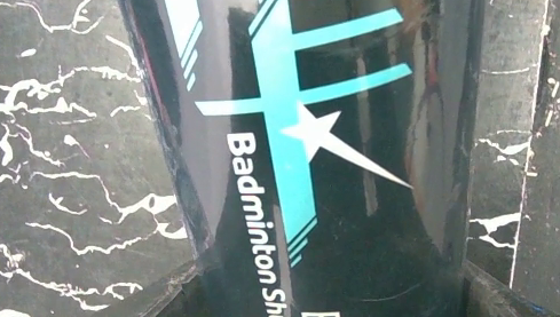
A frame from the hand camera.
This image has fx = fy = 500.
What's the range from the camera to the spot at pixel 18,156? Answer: 329 mm.
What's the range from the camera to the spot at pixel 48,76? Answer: 321 mm.
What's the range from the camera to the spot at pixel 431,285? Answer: 96 mm.
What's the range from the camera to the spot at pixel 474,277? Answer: 113 mm.
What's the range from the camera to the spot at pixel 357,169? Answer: 83 mm.
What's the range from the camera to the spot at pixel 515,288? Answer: 223 mm.
